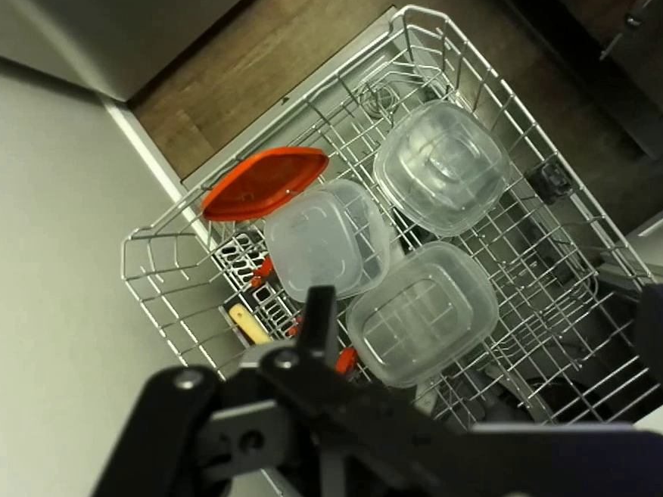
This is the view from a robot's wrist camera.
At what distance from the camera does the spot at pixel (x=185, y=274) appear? 35.7 inches
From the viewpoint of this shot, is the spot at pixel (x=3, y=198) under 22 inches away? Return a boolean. False
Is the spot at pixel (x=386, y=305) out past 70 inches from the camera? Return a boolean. False
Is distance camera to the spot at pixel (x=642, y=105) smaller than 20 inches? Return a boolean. False
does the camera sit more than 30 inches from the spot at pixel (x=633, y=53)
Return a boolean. True
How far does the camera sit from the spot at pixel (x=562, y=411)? 29.0 inches
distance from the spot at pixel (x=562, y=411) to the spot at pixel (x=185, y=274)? 23.7 inches
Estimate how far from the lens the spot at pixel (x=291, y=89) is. 55.4 inches
